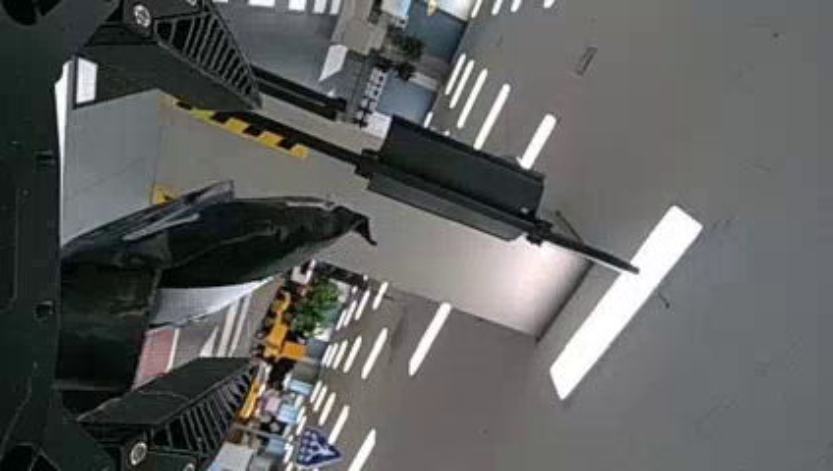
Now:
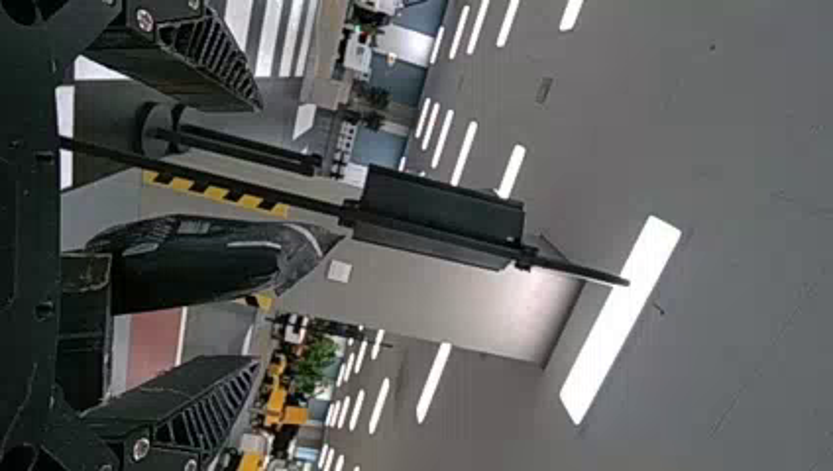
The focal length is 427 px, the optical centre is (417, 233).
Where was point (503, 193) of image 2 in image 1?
[526, 163]
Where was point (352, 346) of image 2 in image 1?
[355, 294]
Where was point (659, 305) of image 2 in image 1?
[665, 297]
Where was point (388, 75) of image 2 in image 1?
[425, 24]
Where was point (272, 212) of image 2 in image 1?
[290, 152]
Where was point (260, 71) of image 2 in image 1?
[294, 4]
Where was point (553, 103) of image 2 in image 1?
[592, 75]
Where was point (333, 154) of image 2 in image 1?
[359, 100]
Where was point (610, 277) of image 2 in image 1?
[619, 262]
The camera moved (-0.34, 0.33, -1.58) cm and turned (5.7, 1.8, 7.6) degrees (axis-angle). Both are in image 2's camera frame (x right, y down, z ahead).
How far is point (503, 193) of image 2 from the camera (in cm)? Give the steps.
Same point in image 1: (526, 163)
Lens distortion: small
Corrected for the turn = (526, 163) rotated by (-5.7, -1.8, -7.6) degrees = (503, 194)
Disparity in y = 194 − 193 = 1 px, too small to triangulate
Depth by eye ≈ 450.4 cm
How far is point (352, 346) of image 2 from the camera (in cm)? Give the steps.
Same point in image 1: (355, 294)
Lens distortion: small
Corrected for the turn = (355, 294) rotated by (-5.7, -1.8, -7.6) degrees = (352, 347)
Disparity in y = 347 − 346 = 1 px, too small to triangulate
Depth by eye ≈ 950.6 cm
